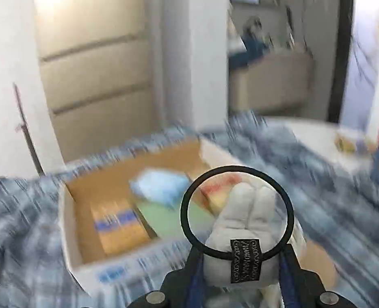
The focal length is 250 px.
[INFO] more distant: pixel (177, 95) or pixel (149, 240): Pixel (177, 95)
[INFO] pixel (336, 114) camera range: 1.88 m
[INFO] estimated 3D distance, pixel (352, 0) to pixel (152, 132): 1.82 m
